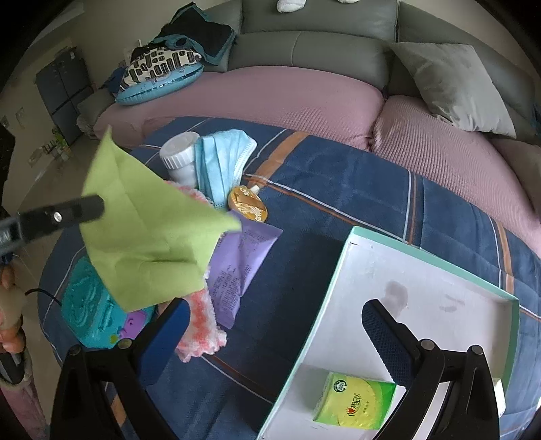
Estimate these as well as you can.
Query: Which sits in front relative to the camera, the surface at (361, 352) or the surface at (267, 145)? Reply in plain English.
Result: Of the surface at (361, 352) and the surface at (267, 145), the camera is closer to the surface at (361, 352).
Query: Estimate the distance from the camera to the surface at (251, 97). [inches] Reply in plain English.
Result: The z-distance from the camera to the surface at (251, 97) is 18.2 in.
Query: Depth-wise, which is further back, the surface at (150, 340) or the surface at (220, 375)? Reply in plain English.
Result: Between the surface at (150, 340) and the surface at (220, 375), the one lying at greater depth is the surface at (220, 375).
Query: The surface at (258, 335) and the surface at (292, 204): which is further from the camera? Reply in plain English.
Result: Checking the surface at (258, 335) against the surface at (292, 204), the farther from the camera turns out to be the surface at (292, 204).
